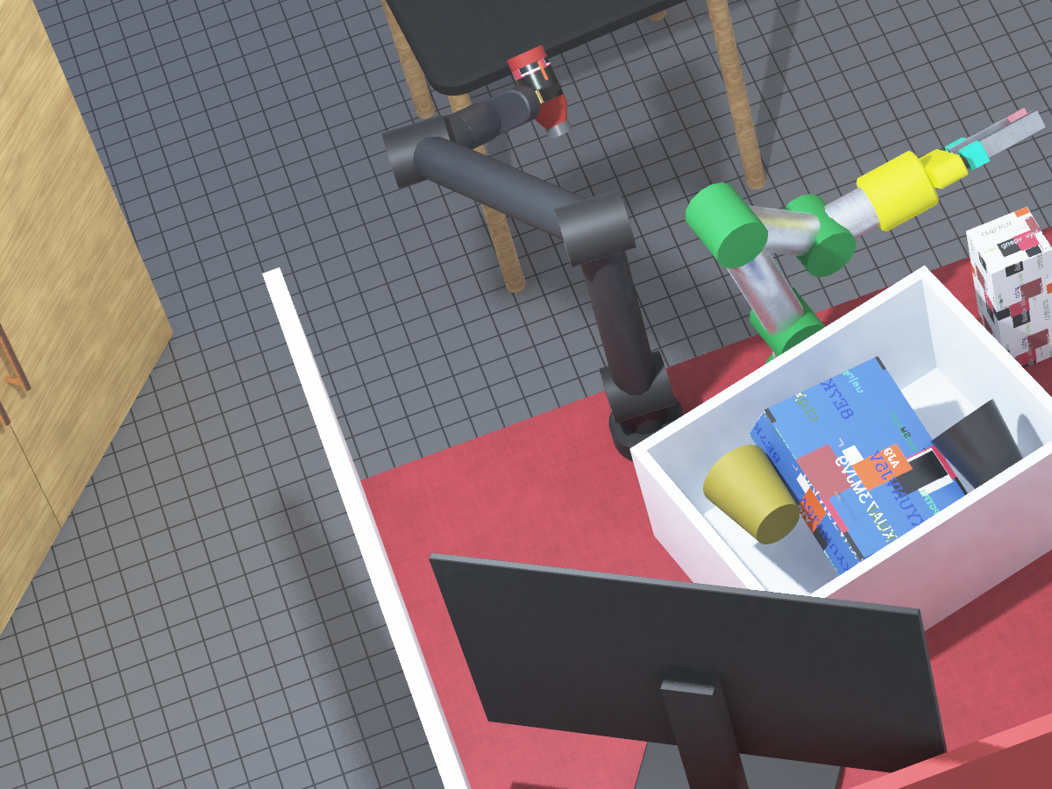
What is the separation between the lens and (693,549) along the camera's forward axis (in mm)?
4284

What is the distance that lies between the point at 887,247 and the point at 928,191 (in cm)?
114.6

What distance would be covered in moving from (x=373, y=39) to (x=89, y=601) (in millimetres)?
1059

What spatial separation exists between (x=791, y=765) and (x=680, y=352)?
133.9cm

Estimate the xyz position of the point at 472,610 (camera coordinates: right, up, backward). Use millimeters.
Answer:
(-55, -222, -3985)

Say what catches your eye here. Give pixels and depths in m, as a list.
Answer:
- bottle (540, 77): 4.607 m

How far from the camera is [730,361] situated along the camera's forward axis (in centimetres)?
455.4

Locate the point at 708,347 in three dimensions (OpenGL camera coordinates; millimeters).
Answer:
(257, 66, -5448)

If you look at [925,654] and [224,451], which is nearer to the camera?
[925,654]

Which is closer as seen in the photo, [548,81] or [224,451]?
[548,81]

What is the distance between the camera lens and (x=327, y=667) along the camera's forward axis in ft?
17.198

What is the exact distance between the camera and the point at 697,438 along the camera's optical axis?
4324 millimetres

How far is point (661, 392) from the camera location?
4.408 m

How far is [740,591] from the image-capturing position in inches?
150.71

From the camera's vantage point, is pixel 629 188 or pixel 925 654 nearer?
pixel 925 654

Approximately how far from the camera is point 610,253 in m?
4.157

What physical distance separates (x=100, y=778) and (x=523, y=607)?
1.404m

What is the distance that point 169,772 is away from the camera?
17.019ft
